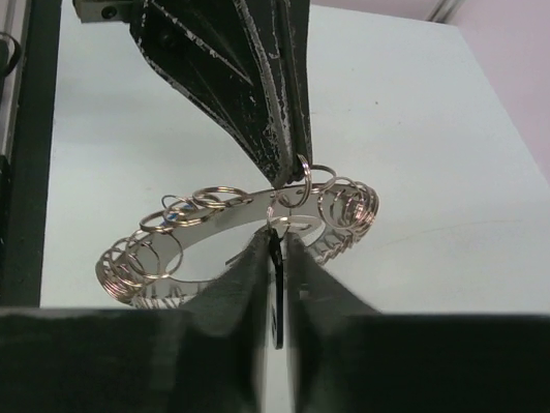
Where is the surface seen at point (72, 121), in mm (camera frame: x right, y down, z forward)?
(-227, -95, 450)

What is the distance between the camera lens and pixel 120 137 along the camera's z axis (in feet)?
1.499

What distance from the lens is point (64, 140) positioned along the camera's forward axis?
0.436 metres

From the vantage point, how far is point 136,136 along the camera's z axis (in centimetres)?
46.3

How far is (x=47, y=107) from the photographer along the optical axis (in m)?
0.455

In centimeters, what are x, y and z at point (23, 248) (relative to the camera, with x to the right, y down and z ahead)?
(-23.4, 3.9, 37.6)

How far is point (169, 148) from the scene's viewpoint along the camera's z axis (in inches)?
18.35

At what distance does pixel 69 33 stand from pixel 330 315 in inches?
22.31

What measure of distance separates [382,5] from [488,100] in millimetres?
277

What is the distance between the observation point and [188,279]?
401 millimetres

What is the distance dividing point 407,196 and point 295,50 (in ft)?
1.413

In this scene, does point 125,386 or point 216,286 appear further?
point 216,286

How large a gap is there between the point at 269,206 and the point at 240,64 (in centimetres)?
5.6

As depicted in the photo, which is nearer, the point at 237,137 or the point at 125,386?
the point at 125,386

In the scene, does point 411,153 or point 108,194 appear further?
point 411,153

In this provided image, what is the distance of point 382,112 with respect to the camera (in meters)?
0.599

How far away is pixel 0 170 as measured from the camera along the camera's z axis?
39.7cm

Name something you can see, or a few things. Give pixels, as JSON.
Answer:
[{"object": "thin black key tag", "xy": [278, 273]}, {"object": "keyring", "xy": [203, 222]}]
